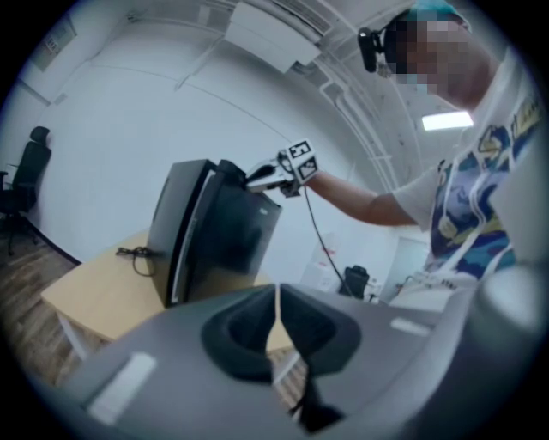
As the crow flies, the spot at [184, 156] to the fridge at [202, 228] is forty-one inches.
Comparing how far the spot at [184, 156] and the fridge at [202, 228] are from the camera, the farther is the spot at [184, 156].
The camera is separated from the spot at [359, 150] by eighty-two inches.
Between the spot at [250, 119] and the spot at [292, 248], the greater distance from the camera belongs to the spot at [292, 248].
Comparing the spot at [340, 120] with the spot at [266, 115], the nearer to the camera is the spot at [266, 115].
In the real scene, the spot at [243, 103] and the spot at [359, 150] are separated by eighty-seven inches, point to point.
